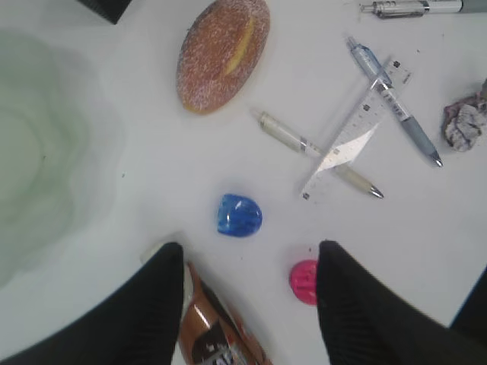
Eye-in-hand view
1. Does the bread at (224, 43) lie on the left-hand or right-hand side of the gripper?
left
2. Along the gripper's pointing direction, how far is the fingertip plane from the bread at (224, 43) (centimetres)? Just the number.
21.6
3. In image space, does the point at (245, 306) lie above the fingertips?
no
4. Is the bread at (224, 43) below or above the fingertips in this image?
above
